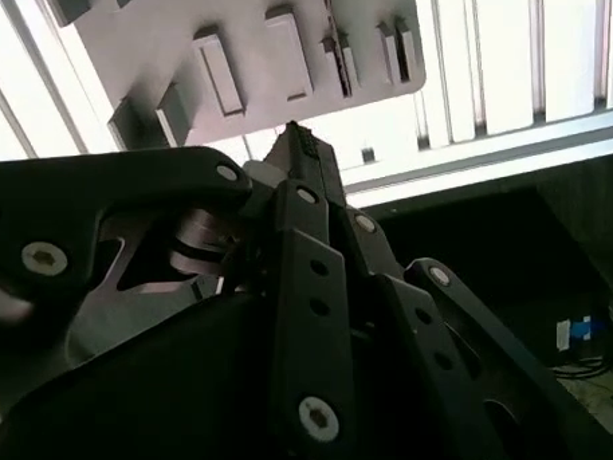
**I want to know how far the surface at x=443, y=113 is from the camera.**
About 36.9 cm.

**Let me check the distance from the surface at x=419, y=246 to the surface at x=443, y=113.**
About 97.9 cm.

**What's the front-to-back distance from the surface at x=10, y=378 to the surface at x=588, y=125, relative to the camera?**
About 30.8 cm.

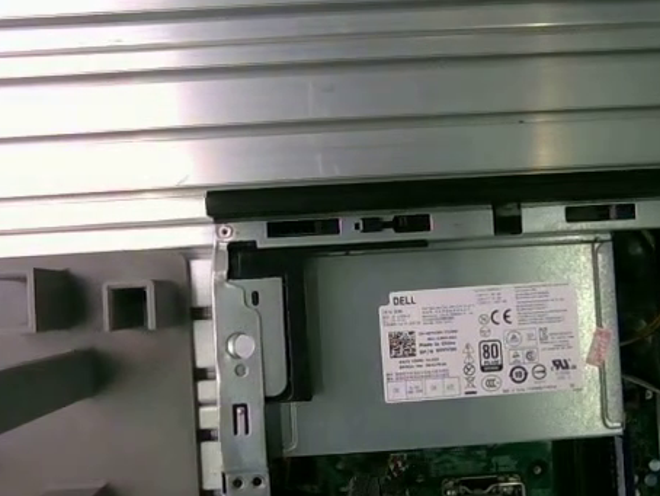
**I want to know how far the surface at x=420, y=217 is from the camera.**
About 21.4 cm.

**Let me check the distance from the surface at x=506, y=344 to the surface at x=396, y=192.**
About 7.3 cm.

